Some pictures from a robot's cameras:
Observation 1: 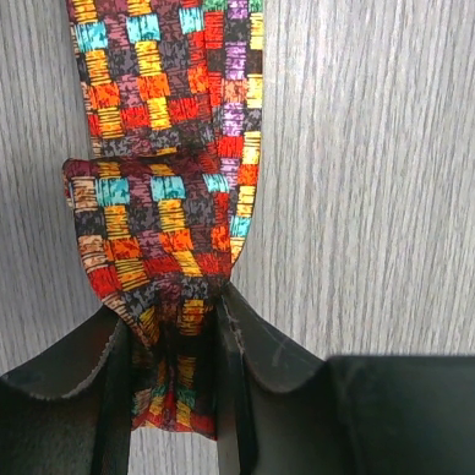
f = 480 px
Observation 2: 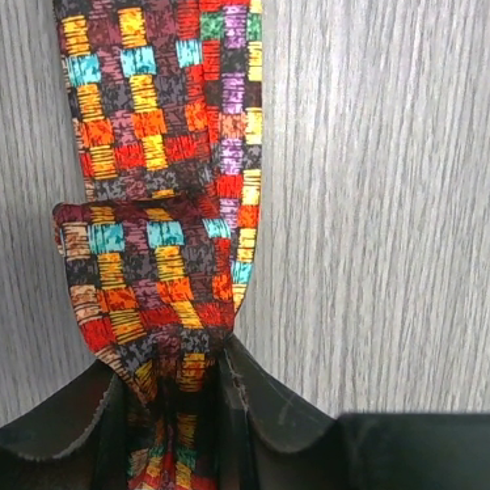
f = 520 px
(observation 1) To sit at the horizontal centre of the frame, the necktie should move right.
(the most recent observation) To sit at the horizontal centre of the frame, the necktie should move right.
